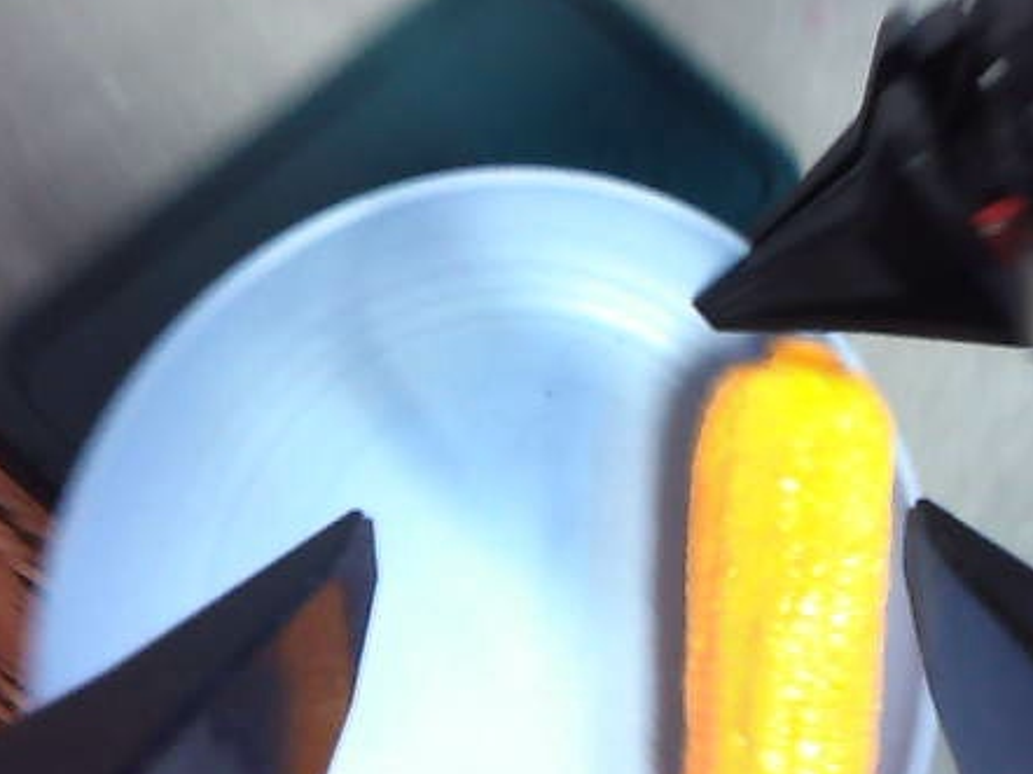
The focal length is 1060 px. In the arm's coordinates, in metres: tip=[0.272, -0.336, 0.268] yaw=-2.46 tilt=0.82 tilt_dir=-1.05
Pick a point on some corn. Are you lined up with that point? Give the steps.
Corn: pixel (795, 459)
Spot straight below the gripper: (546, 668)
Error right in the picture: about 0.054 m
Error up in the picture: about 0.044 m
Picture right, in the arm's axes = (cos(yaw), sin(yaw)) = (cos(-2.46), sin(-2.46)) = (-0.777, -0.630)
Picture up, in the arm's axes = (-sin(yaw), cos(yaw)) = (0.630, -0.777)
Move = error right * picture right + error up * picture up = 0.054 * (-0.777, -0.630) + 0.044 * (0.630, -0.777) = (-0.014, -0.068) m
New position = tip + move = (0.272, -0.336) + (-0.014, -0.068) = (0.258, -0.404) m
Length of the move = sqrt((-0.014)^2 + (-0.068)^2) = 0.069 m
Lined up (within 0.02 m)? 0.069 >= 0.02, so no
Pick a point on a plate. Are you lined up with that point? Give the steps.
Plate: pixel (468, 358)
Spot straight below the gripper: (546, 668)
Error right in the picture: about -0.024 m
Error up in the picture: about 0.076 m
Picture right, in the arm's axes = (cos(yaw), sin(yaw)) = (cos(-2.46), sin(-2.46)) = (-0.777, -0.630)
Picture up, in the arm's axes = (-sin(yaw), cos(yaw)) = (0.630, -0.777)
Move = error right * picture right + error up * picture up = -0.024 * (-0.777, -0.630) + 0.076 * (0.630, -0.777) = (0.067, -0.044) m
New position = tip + move = (0.272, -0.336) + (0.067, -0.044) = (0.339, -0.380) m
Length of the move = sqrt(0.067^2 + (-0.044)^2) = 0.080 m
Lined up (within 0.02 m)? 0.080 >= 0.02, so no
